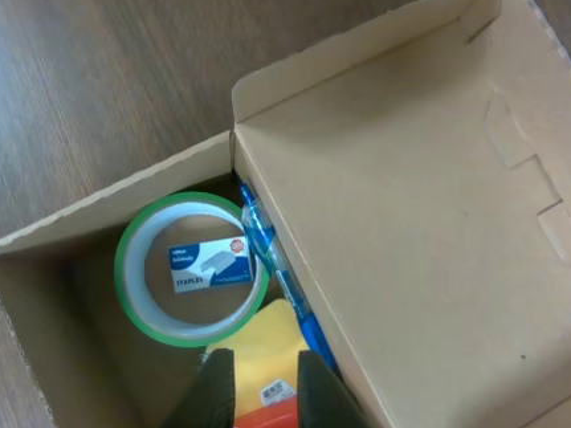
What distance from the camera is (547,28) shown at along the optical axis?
18.8 centimetres

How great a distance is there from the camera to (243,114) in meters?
0.205

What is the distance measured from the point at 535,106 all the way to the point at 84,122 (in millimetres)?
281

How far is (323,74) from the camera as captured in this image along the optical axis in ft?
0.689

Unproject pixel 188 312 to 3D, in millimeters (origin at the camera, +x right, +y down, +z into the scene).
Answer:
(-64, 65, 282)

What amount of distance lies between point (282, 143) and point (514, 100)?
12.0 centimetres

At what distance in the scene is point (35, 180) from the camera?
293 millimetres

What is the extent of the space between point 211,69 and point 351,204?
17.0 centimetres

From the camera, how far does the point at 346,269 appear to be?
20.8 centimetres

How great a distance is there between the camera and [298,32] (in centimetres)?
32.6

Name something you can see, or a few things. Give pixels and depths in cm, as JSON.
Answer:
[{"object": "green tape roll", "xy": [135, 301], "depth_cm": 24.6}, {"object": "container", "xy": [444, 239], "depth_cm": 21.5}]

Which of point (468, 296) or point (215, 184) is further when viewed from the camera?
point (215, 184)

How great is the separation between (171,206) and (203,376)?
7.34 inches

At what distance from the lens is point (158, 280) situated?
283mm

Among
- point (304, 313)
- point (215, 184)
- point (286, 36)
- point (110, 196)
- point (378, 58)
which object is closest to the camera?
point (110, 196)

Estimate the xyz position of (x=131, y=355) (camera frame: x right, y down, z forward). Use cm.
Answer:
(-10.3, 9.5, 28.3)

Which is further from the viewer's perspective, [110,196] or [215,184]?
[215,184]

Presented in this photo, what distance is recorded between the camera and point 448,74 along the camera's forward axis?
22.5cm
